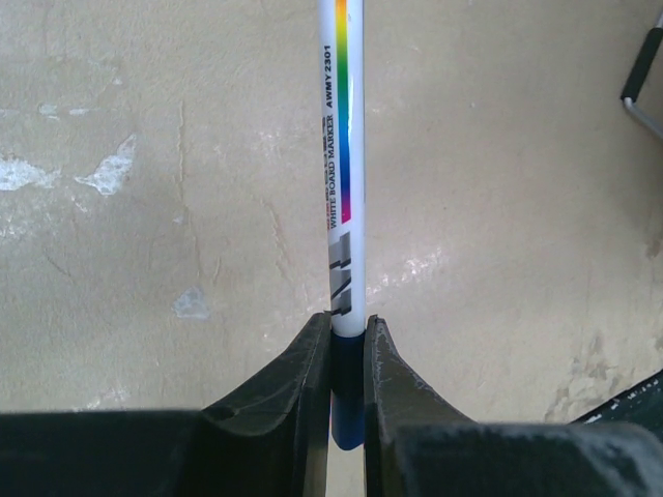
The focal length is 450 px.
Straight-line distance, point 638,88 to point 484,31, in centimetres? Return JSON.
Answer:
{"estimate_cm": 12.7}
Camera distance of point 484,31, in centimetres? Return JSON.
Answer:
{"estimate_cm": 25.1}
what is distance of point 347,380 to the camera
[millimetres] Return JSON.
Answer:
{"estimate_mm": 129}
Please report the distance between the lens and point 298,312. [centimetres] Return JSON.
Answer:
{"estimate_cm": 24.1}
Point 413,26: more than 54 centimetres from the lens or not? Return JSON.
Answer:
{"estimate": false}
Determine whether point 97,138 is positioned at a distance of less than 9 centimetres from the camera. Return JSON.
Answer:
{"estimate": false}
